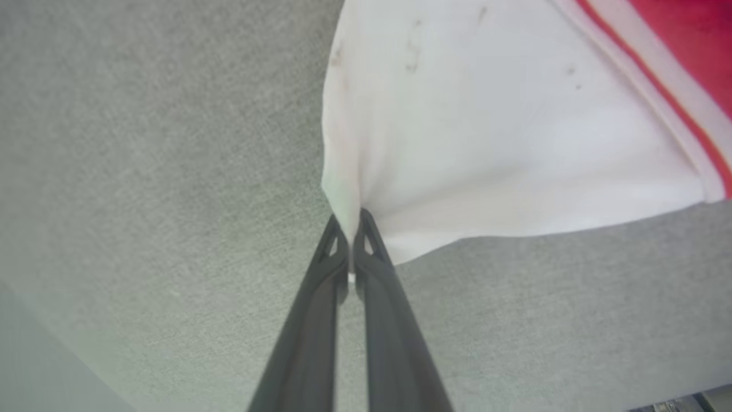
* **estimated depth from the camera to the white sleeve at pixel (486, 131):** 3.7 in.
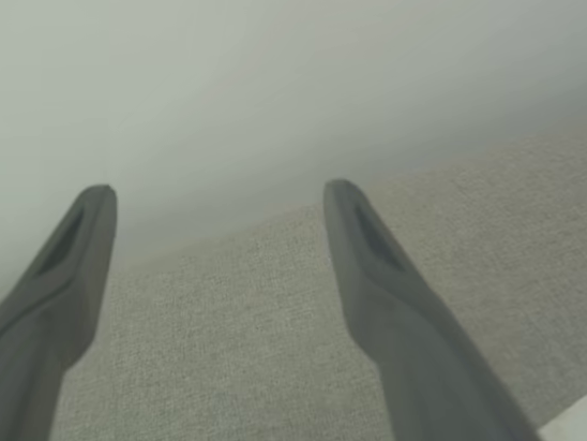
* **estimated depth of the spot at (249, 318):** 11.4 in.
